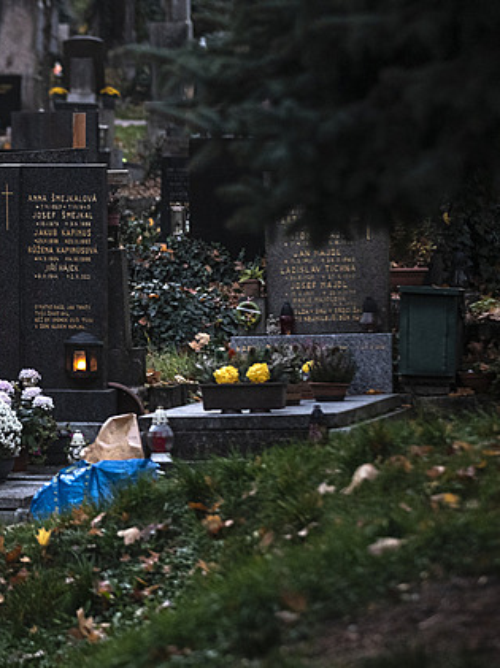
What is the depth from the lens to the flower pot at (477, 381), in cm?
2037.5
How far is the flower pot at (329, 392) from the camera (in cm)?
1873.4
